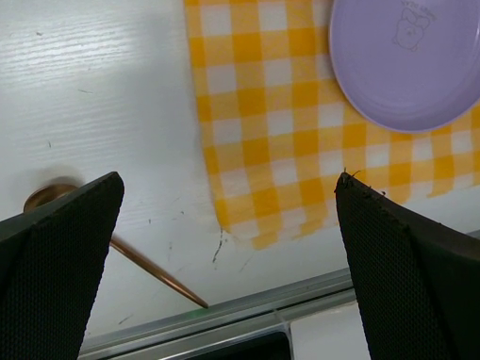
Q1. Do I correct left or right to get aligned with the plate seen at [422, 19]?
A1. right

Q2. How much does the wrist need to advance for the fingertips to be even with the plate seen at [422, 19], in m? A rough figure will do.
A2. 0.24 m

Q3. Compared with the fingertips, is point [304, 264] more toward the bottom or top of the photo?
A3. bottom

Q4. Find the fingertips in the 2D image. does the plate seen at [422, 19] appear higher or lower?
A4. higher

